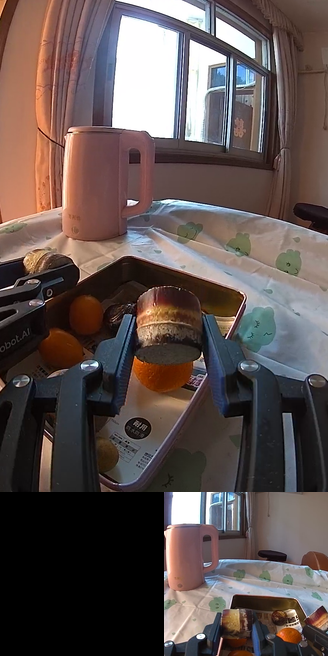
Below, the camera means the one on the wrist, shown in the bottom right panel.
Looking at the stubby sugarcane chunk at (236,623), how wide is it?
(A) 0.3 cm
(B) 0.6 cm
(C) 2.9 cm
(D) 1.3 cm
C
What is the direct line distance between the smooth pink kettle at (189,557) and the rectangular metal tray at (264,599)?
(A) 12.1 cm
(B) 24.7 cm
B
I'm trying to figure out if the smooth pink kettle at (189,557) or the stubby sugarcane chunk at (236,623) is closer to the camera. Which?
(A) the smooth pink kettle
(B) the stubby sugarcane chunk
B
Depth reading at the wrinkled white cloth at (275,580)?
(A) 11.7 cm
(B) 71.7 cm
(C) 39.2 cm
(D) 21.4 cm
C
